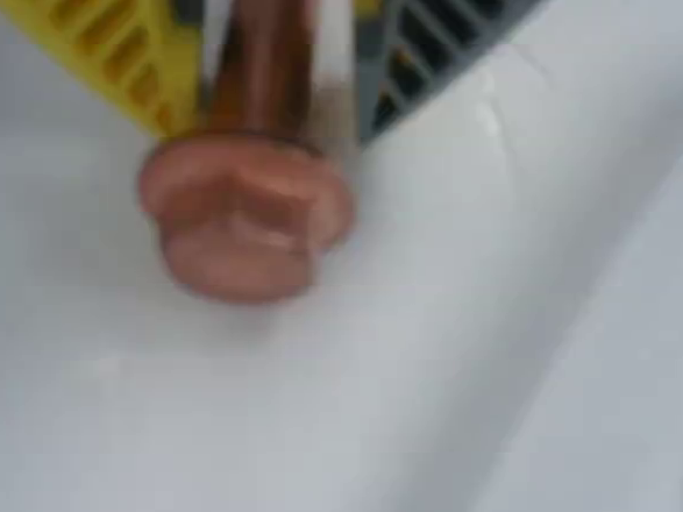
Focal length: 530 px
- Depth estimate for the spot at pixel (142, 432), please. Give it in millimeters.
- Approx. 134 millimeters
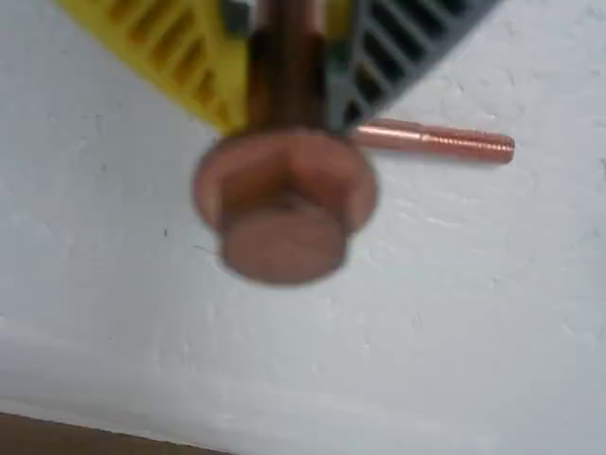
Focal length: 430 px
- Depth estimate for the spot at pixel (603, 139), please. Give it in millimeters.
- Approx. 185 millimeters
